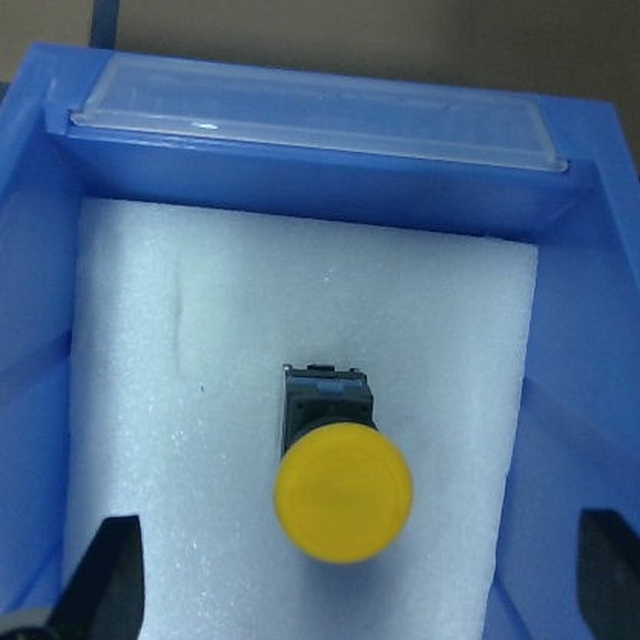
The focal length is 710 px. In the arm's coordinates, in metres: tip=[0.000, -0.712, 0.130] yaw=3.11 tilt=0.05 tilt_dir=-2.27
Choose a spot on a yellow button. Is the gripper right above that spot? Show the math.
Yellow button: pixel (344, 490)
Going straight down, the gripper lands at: (342, 479)
Error right in the image ≈ 0.001 m
Error up in the image ≈ -0.003 m
Image right, in the arm's axes = (cos(yaw), sin(yaw)) = (cos(3.11), sin(3.11)) = (-1.000, 0.032)
Image up, in the arm's axes = (-sin(yaw), cos(yaw)) = (-0.032, -1.000)
Move = error right · image right + error up · image up = 0.001 · (-1.000, 0.032) + (-0.003) · (-0.032, -1.000) = (-0.001, 0.003) m
Target = tip + move = (0.000, -0.712) + (-0.001, 0.003) = (-0.001, -0.709) m
Distance to move = √((-0.001)² + 0.003²) = 0.003 m
Lined up (within 0.02 m)? 0.003 < 0.02, so yes
